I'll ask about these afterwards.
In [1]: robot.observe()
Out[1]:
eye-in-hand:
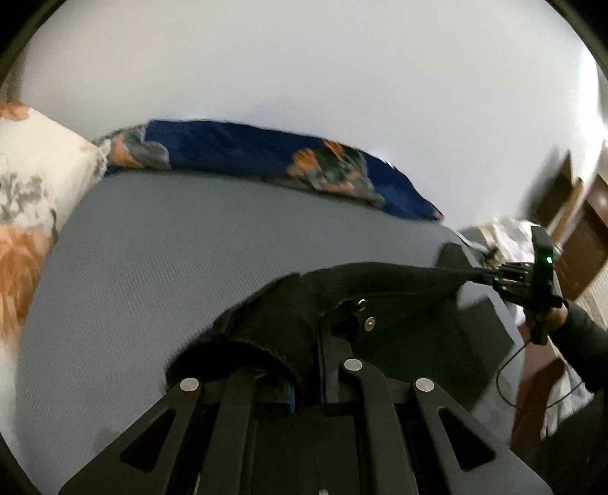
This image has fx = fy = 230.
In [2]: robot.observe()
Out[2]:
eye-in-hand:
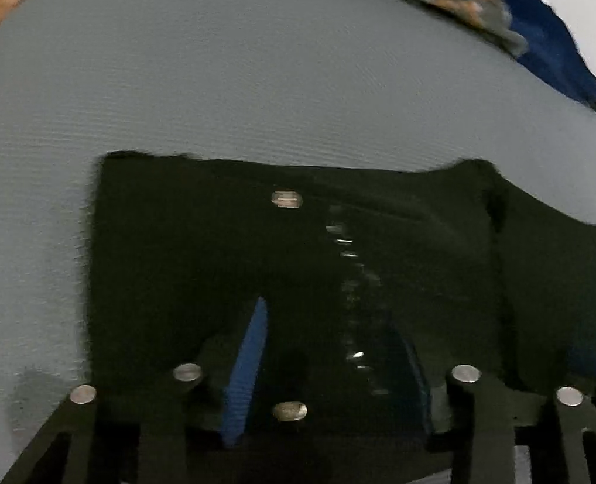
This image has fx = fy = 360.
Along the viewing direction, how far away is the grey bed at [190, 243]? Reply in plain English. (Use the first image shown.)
From the look of it, the grey bed at [190, 243] is 304 millimetres from the camera.
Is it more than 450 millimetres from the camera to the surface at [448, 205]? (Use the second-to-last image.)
Yes
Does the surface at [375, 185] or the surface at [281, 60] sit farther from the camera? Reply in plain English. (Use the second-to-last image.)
Seen from the camera, of the surface at [375, 185] and the surface at [281, 60] the further one is the surface at [375, 185].
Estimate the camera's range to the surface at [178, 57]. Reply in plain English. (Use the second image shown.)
Measured from the camera, the surface at [178, 57] is 261 millimetres away.
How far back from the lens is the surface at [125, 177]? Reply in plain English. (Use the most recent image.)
The surface at [125, 177] lies at roughly 171 millimetres from the camera.
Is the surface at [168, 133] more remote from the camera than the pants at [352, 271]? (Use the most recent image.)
Yes
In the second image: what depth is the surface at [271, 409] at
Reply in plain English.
Seen from the camera, the surface at [271, 409] lies at a depth of 158 millimetres.
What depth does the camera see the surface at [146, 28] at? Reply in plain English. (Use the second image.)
The depth of the surface at [146, 28] is 265 millimetres.
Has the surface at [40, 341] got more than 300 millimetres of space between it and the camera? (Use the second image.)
No
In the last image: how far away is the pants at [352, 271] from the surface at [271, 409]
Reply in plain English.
As the crow flies, the surface at [271, 409] to the pants at [352, 271] is 86 millimetres.
